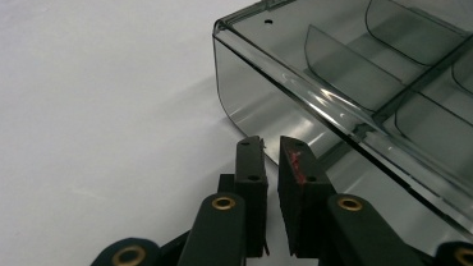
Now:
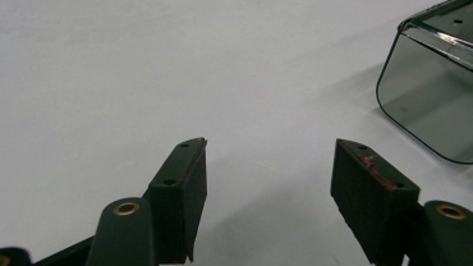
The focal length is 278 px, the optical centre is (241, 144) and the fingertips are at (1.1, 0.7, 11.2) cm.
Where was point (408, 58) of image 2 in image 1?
[235, 65]
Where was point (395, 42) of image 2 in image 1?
[214, 48]
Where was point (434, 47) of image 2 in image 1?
[245, 57]
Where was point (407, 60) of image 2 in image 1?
[234, 68]
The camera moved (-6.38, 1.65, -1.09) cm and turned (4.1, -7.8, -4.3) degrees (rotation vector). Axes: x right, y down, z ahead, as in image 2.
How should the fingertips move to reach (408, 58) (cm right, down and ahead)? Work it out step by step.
Match in image 1: (235, 65)
Lens distortion: small
Without the rotation = (235, 65) rotated by (-4.1, 7.8, 4.3) degrees = (278, 87)
Shift in x = 278 - 408 = -130 px
Pixels from centre = 278 - 241 = 37 px
Depth = (focal length * move right - pixels from centre * move ahead) / shift = (278 * (-6.38) - 37 * (-1.09)) / (-130) = (-1773.64 - (-40.33)) / (-130) = -1733.31 / (-130) = 13.3 cm
Right of the camera = (x - centre x) * depth / focal length = (408 - 241) * 13.3 / 278 = 8.0 cm
Down from the camera = (y - centre y) * depth / focal length = (58 - 144) * 13.3 / 278 = -4.1 cm
Offset = (right, down, depth) - fingertips = (8.0, -4.1, 13.3) - (1.1, 0.7, 11.2) = (6.9, -4.8, 2.1) cm
Between the fingers? no
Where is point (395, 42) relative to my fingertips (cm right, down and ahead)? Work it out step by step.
Match in image 1: (214, 48)
Lens distortion: small
Without the rotation = (214, 48) rotated by (-4.1, 7.8, 4.3) degrees = (258, 70)
Shift in x = 258 - 395 = -137 px
Pixels from centre = 258 - 241 = 17 px
Depth = (focal length * move right - pixels from centre * move ahead) / shift = (278 * (-6.38) - 17 * (-1.09)) / (-137) = (-1773.64 - (-18.53)) / (-137) = -1755.11 / (-137) = 12.8 cm
Right of the camera = (x - centre x) * depth / focal length = (395 - 241) * 12.8 / 278 = 7.1 cm
Down from the camera = (y - centre y) * depth / focal length = (42 - 144) * 12.8 / 278 = -4.7 cm
Offset = (right, down, depth) - fingertips = (7.1, -4.7, 12.8) - (1.1, 0.7, 11.2) = (6.0, -5.4, 1.6) cm
Between the fingers? no
